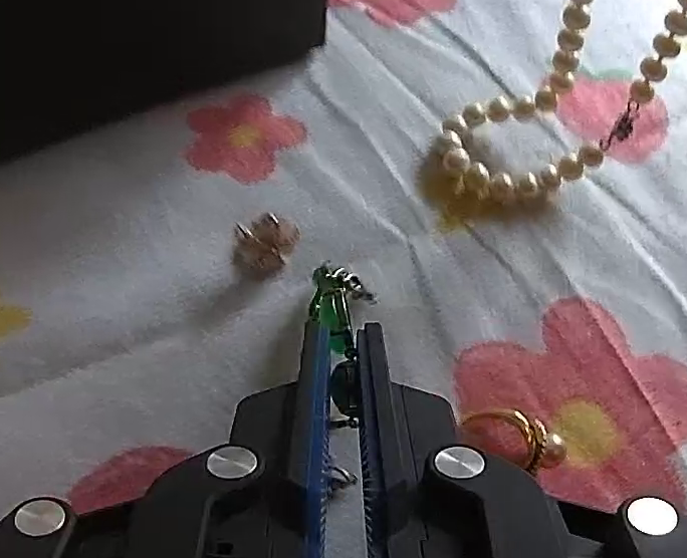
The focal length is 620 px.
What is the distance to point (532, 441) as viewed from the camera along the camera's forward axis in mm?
129

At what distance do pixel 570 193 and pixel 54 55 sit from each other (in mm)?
153

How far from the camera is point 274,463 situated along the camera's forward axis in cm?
8.6

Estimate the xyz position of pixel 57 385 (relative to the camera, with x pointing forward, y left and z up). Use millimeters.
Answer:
(134, 67, -27)

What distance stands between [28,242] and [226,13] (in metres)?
0.09

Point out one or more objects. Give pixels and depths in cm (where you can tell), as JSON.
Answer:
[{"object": "green earring", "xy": [335, 309]}, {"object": "small pinkish earring", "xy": [265, 246], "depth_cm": 14.8}]

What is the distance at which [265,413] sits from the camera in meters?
0.10

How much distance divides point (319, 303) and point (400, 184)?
0.157ft

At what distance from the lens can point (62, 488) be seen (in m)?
0.12

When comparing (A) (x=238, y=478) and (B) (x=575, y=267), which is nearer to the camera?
(A) (x=238, y=478)

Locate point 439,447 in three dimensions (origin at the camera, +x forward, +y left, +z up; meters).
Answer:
(0.089, -0.014, -0.025)

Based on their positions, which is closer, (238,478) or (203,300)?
(238,478)

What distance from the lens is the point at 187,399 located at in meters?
0.14

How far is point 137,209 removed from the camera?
6.36 inches

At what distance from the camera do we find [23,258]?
151 millimetres

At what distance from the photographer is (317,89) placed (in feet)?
0.62

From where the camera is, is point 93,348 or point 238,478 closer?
point 238,478
